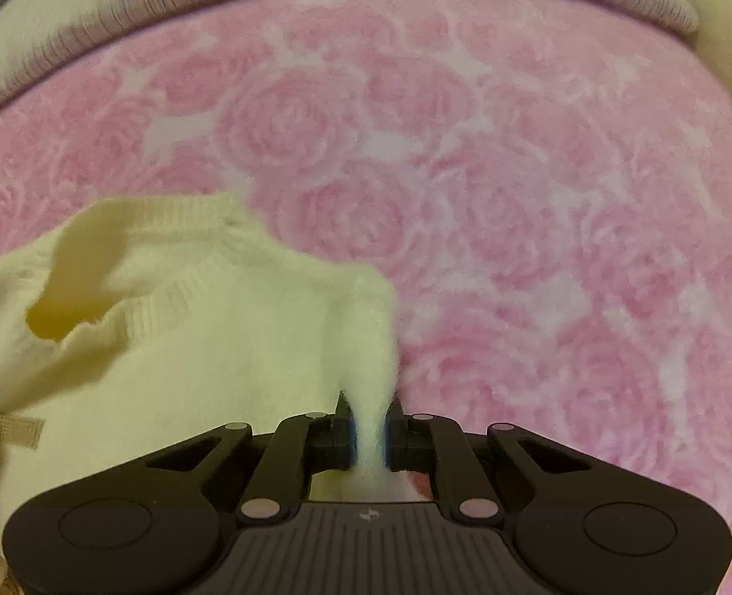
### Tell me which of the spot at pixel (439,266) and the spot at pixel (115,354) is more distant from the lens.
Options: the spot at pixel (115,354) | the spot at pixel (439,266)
the spot at pixel (439,266)

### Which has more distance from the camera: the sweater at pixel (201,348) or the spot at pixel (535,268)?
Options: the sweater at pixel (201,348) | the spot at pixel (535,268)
the spot at pixel (535,268)

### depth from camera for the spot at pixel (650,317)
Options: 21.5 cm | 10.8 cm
21.5 cm

